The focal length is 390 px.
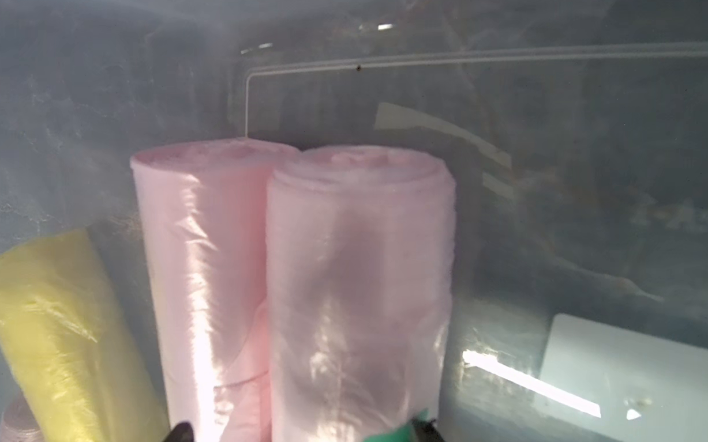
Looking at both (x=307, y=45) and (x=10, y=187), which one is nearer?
(x=307, y=45)

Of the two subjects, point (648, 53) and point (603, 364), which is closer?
point (648, 53)

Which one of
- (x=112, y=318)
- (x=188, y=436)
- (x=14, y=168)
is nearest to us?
(x=188, y=436)

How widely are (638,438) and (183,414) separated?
12.4cm

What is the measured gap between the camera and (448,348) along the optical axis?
5.03 inches

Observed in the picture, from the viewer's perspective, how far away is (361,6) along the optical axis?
0.109 m

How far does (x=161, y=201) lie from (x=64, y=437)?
0.472 feet

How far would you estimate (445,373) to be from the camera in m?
0.130

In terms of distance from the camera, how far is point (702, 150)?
0.094 meters

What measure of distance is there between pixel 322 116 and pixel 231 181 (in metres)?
0.043

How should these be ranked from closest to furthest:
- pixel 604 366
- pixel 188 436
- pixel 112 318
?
pixel 188 436 < pixel 604 366 < pixel 112 318

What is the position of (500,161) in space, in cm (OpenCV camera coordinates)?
(3.7, -1.4, 10.8)

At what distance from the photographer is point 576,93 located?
99mm

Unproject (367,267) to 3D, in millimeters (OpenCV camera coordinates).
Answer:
(2, 9, 82)

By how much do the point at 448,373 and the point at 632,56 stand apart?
9.1 centimetres

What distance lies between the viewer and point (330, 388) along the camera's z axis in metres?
0.088

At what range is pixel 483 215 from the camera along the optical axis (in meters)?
0.113

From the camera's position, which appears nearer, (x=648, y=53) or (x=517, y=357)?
(x=648, y=53)

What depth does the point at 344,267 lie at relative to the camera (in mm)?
82

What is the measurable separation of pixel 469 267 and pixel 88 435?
0.174m

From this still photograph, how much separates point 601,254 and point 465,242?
0.031m

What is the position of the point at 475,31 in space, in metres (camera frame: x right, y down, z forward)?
(0.029, -0.043, 0.102)

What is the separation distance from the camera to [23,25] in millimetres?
160
